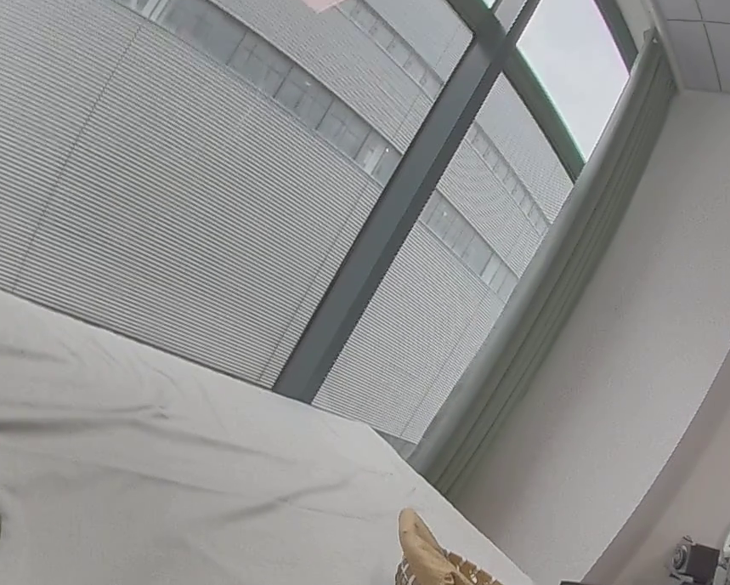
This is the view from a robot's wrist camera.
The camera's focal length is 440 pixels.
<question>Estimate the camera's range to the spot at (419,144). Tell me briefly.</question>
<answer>Estimated at 5.5 feet.</answer>
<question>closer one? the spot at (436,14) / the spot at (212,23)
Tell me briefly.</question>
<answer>the spot at (212,23)</answer>
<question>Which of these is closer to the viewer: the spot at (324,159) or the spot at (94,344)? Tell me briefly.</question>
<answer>The spot at (94,344) is closer.</answer>
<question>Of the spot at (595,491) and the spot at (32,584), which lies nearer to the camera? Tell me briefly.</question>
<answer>The closer one is the spot at (32,584).</answer>
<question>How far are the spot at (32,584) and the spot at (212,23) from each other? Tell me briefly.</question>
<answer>approx 4.5 feet</answer>
